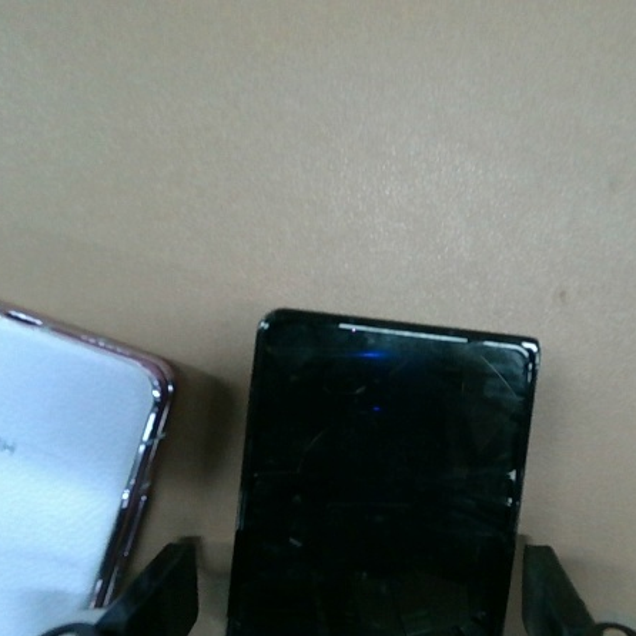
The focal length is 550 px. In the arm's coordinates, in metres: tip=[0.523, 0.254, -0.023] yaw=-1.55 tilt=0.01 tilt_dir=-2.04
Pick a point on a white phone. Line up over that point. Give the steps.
White phone: at (50, 412)
Where the gripper would land: (360, 557)
Gap right in the picture: about -0.071 m
Gap up in the picture: about 0.051 m
Picture right, in the arm's axes = (cos(yaw), sin(yaw)) = (cos(-1.55), sin(-1.55)) = (0.021, -1.000)
Picture up, in the arm's axes = (-sin(yaw), cos(yaw)) = (1.000, 0.021)
Move = gap right * picture right + gap up * picture up = -0.071 * (0.021, -1.000) + 0.051 * (1.000, 0.021) = (0.050, 0.072) m
Target = tip + move = (0.523, 0.254) + (0.050, 0.072) = (0.573, 0.326) m
Length of the move = sqrt(0.050^2 + 0.072^2) = 0.088 m
Lined up before the move (within 0.02 m)? 0.088 >= 0.02, so no
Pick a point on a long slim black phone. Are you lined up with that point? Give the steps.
Long slim black phone: at (388, 428)
Where the gripper would land: (360, 557)
Gap right in the picture: about 0.009 m
Gap up in the picture: about 0.046 m
Picture right, in the arm's axes = (cos(yaw), sin(yaw)) = (cos(-1.55), sin(-1.55)) = (0.021, -1.000)
Picture up, in the arm's axes = (-sin(yaw), cos(yaw)) = (1.000, 0.021)
Move = gap right * picture right + gap up * picture up = 0.009 * (0.021, -1.000) + 0.046 * (1.000, 0.021) = (0.046, -0.008) m
Target = tip + move = (0.523, 0.254) + (0.046, -0.008) = (0.569, 0.246) m
Length of the move = sqrt(0.046^2 + (-0.008)^2) = 0.047 m
Lined up (within 0.02 m)? 0.047 >= 0.02, so no
